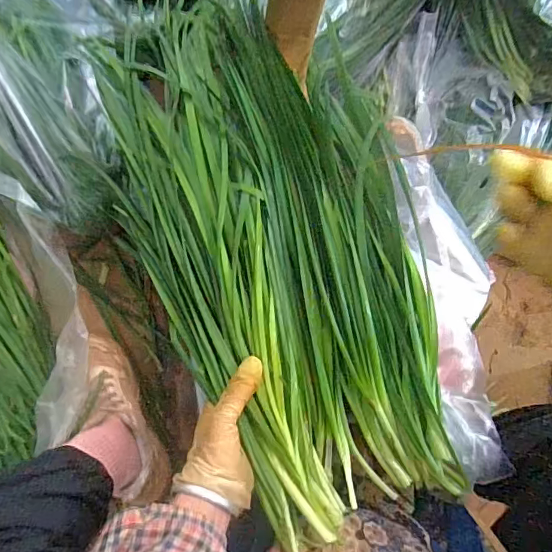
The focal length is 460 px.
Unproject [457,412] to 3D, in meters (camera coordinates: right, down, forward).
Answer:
(0.180, 0.136, 0.448)

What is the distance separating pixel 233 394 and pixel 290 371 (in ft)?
0.184

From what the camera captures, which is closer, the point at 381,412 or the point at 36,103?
the point at 381,412

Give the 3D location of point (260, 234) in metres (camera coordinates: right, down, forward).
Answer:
(-0.015, -0.040, 0.459)

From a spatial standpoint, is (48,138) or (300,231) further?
(48,138)

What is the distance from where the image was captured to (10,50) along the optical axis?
585mm

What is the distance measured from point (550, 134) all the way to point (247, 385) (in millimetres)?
580

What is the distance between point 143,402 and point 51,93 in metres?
0.419

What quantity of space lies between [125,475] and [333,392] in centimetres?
28.7

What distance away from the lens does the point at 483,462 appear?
42.2 cm

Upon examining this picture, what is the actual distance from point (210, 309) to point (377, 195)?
0.215 m

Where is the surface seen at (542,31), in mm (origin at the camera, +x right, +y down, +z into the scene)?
(313, -285, 556)

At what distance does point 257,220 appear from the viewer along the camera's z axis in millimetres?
464

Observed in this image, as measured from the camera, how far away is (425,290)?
46.1 cm

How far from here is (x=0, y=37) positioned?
589mm

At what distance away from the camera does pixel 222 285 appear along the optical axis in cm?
43.7

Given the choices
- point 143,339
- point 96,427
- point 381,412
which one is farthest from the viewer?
point 143,339

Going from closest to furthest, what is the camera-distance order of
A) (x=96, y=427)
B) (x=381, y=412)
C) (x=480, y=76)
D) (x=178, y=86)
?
1. (x=381, y=412)
2. (x=178, y=86)
3. (x=96, y=427)
4. (x=480, y=76)

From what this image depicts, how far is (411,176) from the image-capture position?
0.530 m

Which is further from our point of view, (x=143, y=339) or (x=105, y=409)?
(x=143, y=339)

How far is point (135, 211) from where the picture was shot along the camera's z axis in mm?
488

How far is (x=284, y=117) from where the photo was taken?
0.512m

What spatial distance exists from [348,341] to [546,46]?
0.433 m
